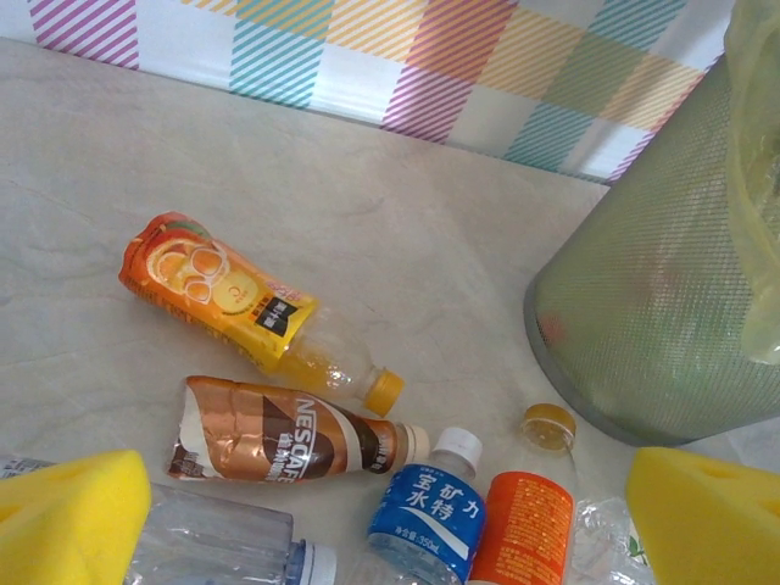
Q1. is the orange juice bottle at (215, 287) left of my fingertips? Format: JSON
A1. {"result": true}

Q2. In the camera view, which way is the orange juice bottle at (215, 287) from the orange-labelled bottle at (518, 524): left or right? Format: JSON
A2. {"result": "left"}

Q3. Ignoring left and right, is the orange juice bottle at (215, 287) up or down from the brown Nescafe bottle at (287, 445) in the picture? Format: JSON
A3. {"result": "up"}

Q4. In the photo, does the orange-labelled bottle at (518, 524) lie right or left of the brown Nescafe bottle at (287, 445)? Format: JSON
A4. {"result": "right"}

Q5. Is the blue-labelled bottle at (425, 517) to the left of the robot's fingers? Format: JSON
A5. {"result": false}

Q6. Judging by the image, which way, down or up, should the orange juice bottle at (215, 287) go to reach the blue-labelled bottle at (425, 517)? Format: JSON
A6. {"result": "down"}

